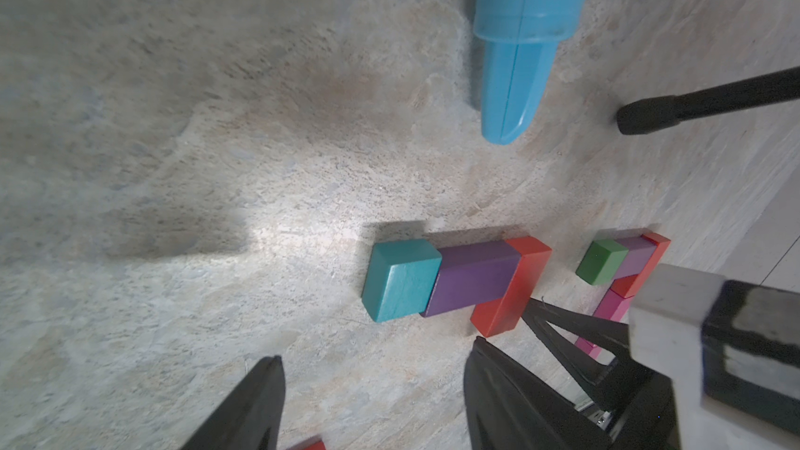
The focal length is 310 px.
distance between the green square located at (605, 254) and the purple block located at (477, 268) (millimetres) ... 147
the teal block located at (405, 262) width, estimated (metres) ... 0.03
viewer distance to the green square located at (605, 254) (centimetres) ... 24
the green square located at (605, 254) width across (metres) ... 0.03
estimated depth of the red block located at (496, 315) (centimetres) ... 19
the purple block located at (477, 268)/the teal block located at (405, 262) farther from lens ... purple block
